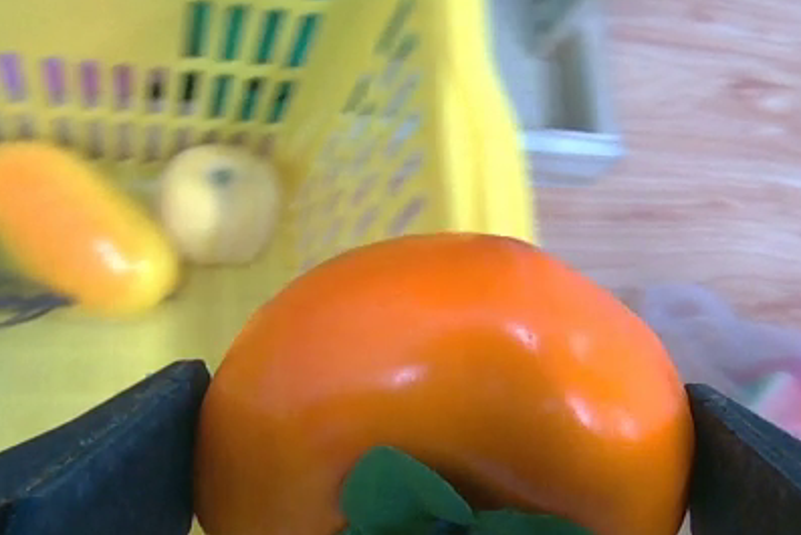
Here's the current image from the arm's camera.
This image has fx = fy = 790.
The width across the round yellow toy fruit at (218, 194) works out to 6cm.
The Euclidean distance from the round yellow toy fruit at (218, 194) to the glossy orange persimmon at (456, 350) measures 32cm.
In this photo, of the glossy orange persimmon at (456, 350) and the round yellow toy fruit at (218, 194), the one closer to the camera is the glossy orange persimmon.
